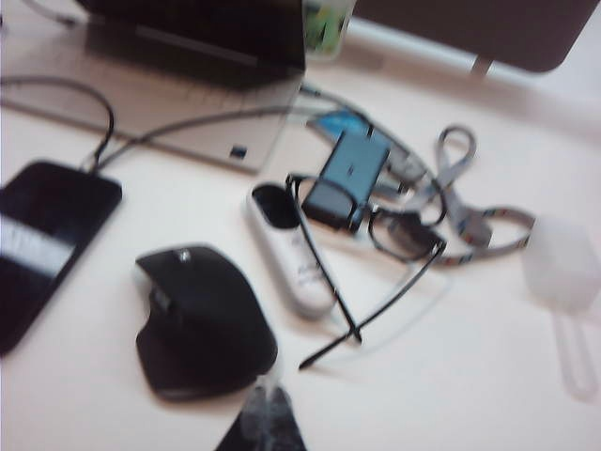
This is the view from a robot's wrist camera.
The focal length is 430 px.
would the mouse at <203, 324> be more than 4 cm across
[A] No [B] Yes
[B] Yes
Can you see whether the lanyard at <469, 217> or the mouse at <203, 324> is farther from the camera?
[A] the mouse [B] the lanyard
[B] the lanyard
